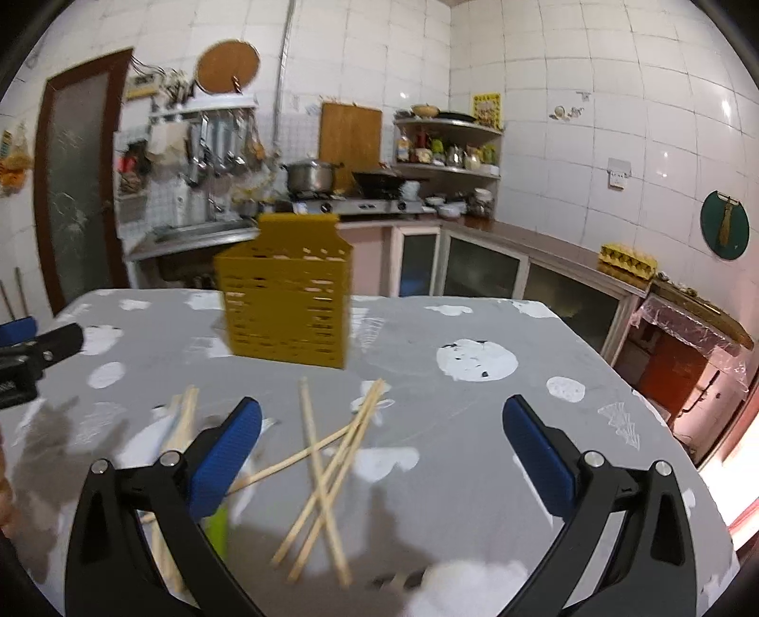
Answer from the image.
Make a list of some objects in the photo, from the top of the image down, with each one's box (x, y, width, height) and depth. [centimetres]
- metal ladle: [226, 110, 22, 66], 125.3 cm
- metal ladle: [186, 114, 24, 73], 100.4 cm
- metal cooking pot: [281, 158, 62, 36], 123.4 cm
- gas stove: [293, 198, 131, 18], 128.3 cm
- yellow plastic basket: [215, 214, 137, 154], 30.2 cm
- wooden chopstick: [299, 377, 52, 211], 13.8 cm
- wooden chopstick: [271, 380, 112, 187], 30.0 cm
- wooden chopstick: [140, 425, 210, 99], 18.2 cm

